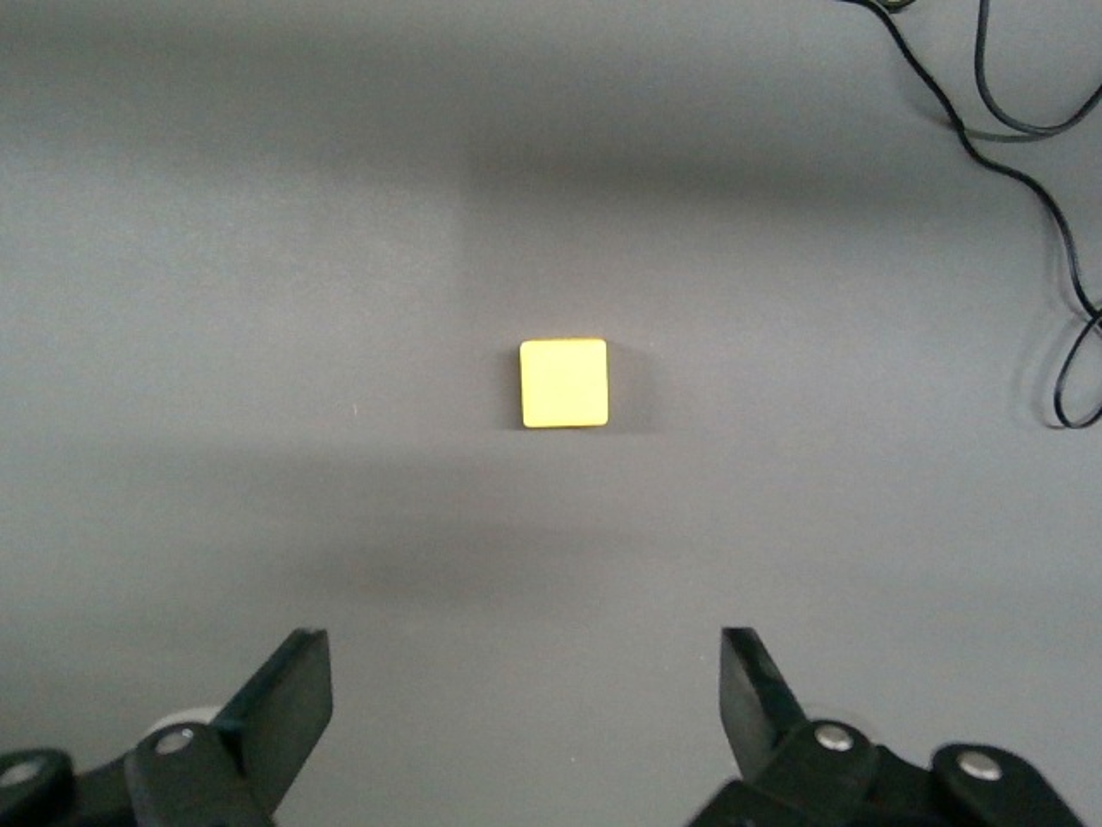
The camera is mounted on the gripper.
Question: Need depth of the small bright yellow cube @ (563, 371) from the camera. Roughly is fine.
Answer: ~39 centimeters.

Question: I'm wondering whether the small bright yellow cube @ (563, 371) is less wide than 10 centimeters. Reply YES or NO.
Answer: YES.

